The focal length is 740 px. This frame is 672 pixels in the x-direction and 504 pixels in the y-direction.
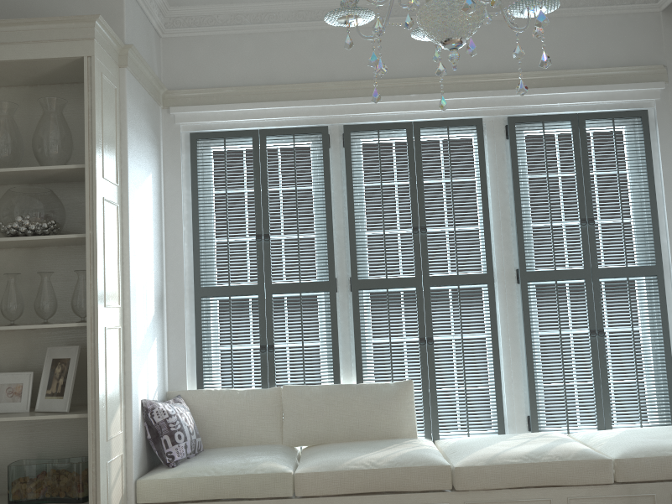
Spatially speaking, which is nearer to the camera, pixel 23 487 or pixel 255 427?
pixel 23 487

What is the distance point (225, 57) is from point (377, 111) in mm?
1022

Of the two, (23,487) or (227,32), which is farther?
(227,32)

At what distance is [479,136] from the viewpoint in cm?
459

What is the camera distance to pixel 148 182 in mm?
4200

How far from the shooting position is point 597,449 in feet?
13.0

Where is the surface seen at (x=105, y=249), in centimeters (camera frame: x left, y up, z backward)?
(108, 1, -346)

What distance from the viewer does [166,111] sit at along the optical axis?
182 inches

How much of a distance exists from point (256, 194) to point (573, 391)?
224 centimetres

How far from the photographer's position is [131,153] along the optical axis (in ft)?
12.7

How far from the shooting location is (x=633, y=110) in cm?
466

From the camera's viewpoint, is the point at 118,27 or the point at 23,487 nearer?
the point at 23,487

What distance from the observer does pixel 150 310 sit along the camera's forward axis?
13.6ft

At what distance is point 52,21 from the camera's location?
3420mm

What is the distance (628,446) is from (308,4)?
10.3 ft

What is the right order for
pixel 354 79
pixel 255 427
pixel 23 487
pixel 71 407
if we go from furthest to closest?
pixel 354 79, pixel 255 427, pixel 71 407, pixel 23 487

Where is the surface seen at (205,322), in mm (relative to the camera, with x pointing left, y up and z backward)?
(800, -432, -4575)

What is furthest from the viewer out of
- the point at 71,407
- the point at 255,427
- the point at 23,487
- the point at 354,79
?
the point at 354,79

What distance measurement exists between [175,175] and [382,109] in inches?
53.3

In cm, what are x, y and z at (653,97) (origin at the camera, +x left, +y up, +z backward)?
(-197, 96, -462)

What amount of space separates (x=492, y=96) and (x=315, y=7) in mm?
1236

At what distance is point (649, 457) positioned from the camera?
3702 millimetres

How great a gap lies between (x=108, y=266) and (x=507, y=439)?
2.32m
